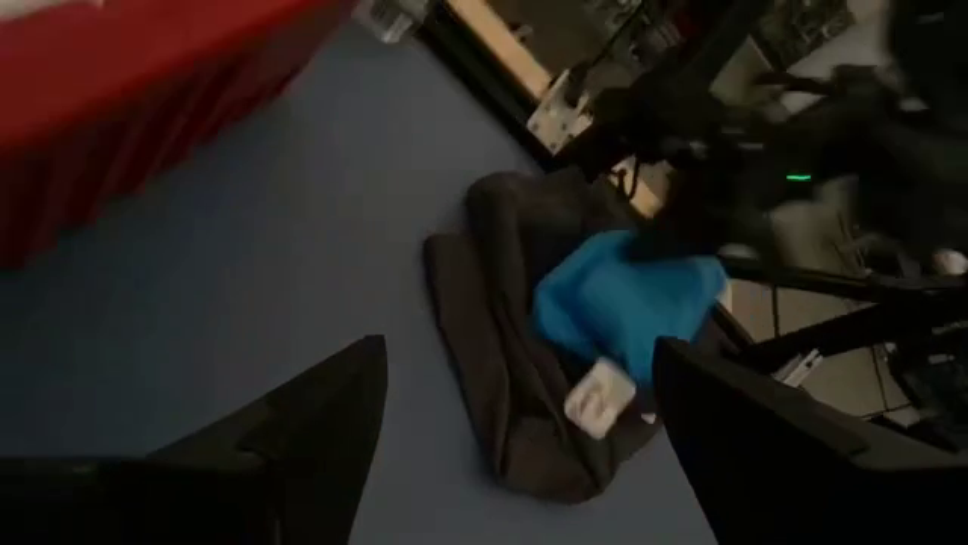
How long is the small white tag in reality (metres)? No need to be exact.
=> about 0.05 m
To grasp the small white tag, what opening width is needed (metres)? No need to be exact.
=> about 0.04 m
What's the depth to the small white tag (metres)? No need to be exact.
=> about 0.37 m
